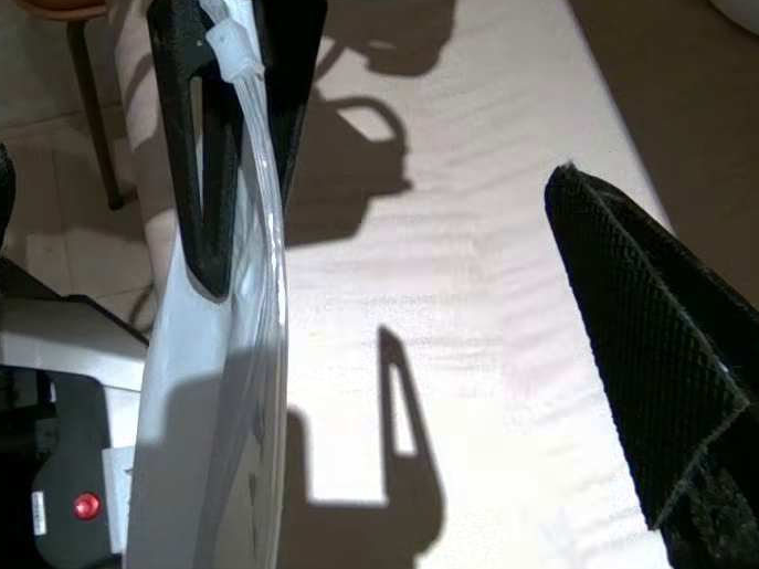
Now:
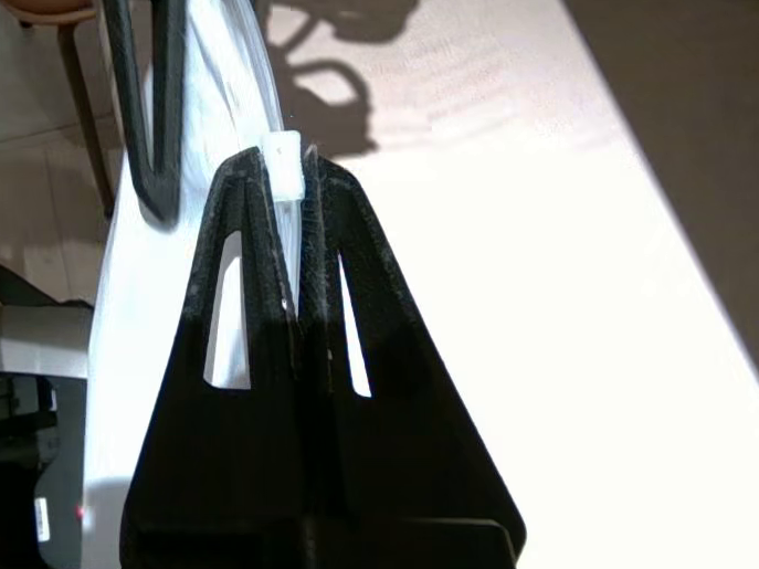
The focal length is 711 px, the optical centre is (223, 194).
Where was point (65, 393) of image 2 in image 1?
[65, 387]
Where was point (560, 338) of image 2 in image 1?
[573, 399]
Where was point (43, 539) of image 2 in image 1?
[40, 533]
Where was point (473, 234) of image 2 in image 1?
[489, 288]
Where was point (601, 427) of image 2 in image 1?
[610, 491]
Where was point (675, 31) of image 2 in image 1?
[702, 82]
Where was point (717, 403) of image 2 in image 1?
hidden
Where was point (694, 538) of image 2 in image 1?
out of view
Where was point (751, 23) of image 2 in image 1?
out of view
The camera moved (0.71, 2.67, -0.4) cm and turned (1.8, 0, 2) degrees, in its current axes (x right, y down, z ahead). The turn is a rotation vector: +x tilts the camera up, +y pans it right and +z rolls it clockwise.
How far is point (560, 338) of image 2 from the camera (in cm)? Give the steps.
In image 1: (573, 399)
Lens distortion: small
With the camera's turn undone = (573, 399) rotated by (-1.8, 0, -2) degrees = (584, 411)
Disparity in y = 411 - 338 = 73 px
Pixels from centre = 411 - 194 = 217 px
Depth = (focal length * move down - pixels from centre * move ahead) / disparity = (711 * 2.67 - 217 * (-0.4)) / 73 = (1898.37 - (-86.8)) / 73 = 1985.17 / 73 = 27.2 cm
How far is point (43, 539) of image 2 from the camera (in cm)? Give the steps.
In image 1: (40, 533)
Lens distortion: small
With the camera's turn undone = (40, 533) rotated by (-1.8, 0, -2) degrees = (50, 567)
Disparity in y = 567 - 539 = 28 px
Pixels from centre = 567 - 194 = 373 px
Depth = (focal length * move down - pixels from centre * move ahead) / disparity = (711 * 2.67 - 373 * (-0.4)) / 28 = (1898.37 - (-149.2)) / 28 = 2047.57 / 28 = 73.1 cm
